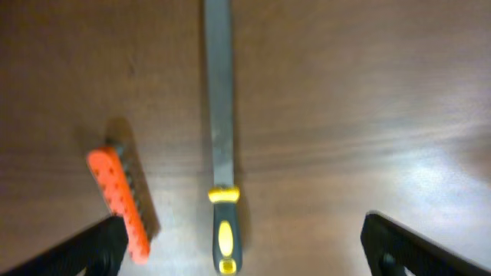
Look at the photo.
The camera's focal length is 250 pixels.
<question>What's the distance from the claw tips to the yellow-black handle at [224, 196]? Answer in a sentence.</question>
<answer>The gap from the gripper tips to the yellow-black handle at [224, 196] is around 11.2 centimeters.</answer>
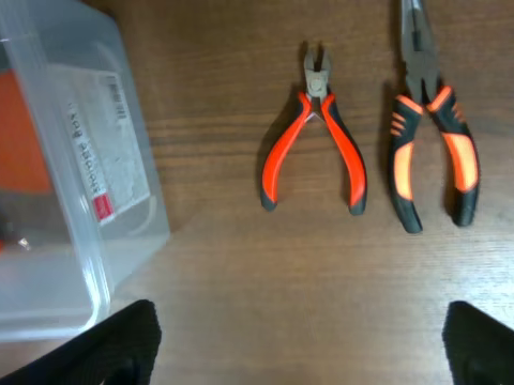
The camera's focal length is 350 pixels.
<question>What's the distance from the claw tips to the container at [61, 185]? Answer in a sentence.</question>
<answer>The gap from the gripper tips to the container at [61, 185] is around 13.2 centimeters.</answer>
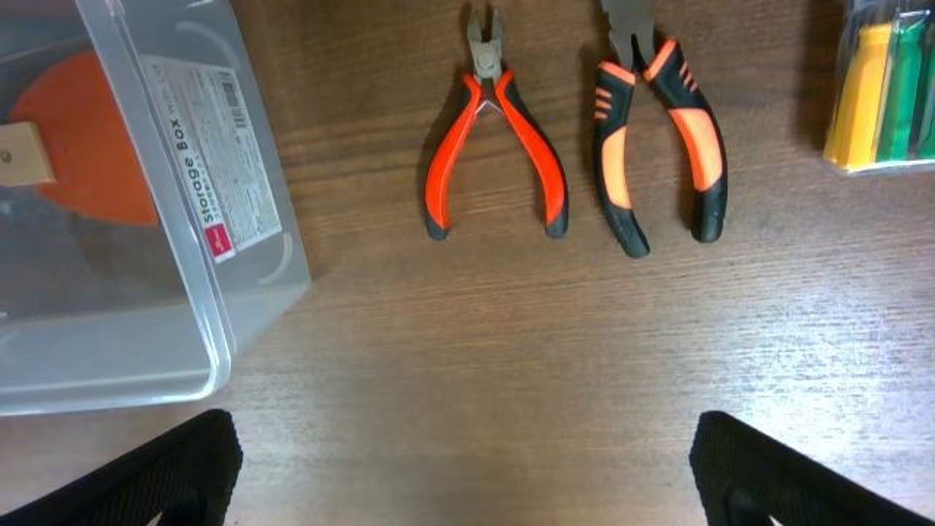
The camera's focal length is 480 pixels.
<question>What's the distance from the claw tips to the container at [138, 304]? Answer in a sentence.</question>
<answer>The gap from the gripper tips to the container at [138, 304] is around 30.9 centimeters.</answer>
